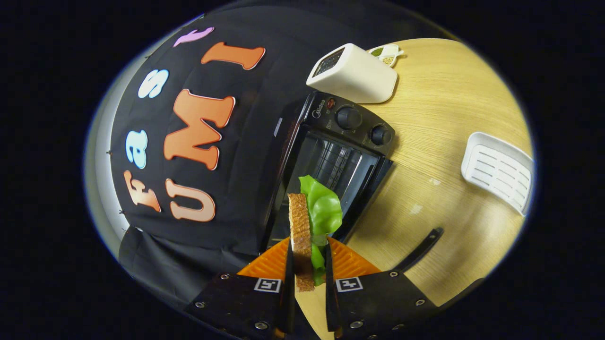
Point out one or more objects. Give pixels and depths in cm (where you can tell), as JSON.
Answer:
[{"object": "wooden table", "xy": [449, 108]}, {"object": "toaster oven", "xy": [330, 160]}, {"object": "white tray", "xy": [498, 170]}, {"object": "white toaster", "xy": [354, 75], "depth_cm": 22.1}, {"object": "sandwich", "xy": [303, 231], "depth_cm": 11.9}]

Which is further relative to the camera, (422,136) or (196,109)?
(196,109)

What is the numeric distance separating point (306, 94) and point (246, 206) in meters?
0.683

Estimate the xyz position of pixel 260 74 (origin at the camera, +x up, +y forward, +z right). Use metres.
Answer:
(0.479, 0.484, -0.192)

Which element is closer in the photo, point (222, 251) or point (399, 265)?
point (399, 265)

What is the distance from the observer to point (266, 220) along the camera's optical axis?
24.3 centimetres

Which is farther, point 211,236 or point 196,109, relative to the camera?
point 211,236

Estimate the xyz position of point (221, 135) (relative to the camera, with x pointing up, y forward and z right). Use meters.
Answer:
(0.195, 0.560, -0.358)

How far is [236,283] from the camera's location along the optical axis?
0.058 metres

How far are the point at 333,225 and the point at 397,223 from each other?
0.175 metres

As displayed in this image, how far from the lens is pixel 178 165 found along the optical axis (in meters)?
0.544

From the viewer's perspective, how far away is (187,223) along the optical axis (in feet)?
2.260

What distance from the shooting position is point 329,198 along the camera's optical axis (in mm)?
134

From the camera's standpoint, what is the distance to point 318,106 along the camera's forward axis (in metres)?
0.181

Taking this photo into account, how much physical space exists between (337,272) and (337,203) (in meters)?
0.068

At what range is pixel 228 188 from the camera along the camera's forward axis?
67.9 cm

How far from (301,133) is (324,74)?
19.8 centimetres

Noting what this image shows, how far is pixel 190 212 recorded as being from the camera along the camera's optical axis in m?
0.674
